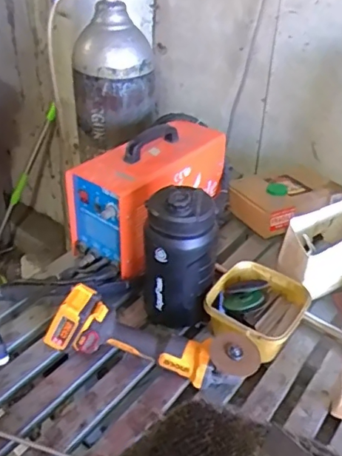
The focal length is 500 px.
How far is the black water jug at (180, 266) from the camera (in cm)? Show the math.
Opposite edges: (180, 186), (180, 328)
Real size ~ 27.9 cm
Apparent size = 328 - 186 = 142 px
Depth = focal length * real size / apparent size = 500 * 27.9 / 142 = 98.2 cm
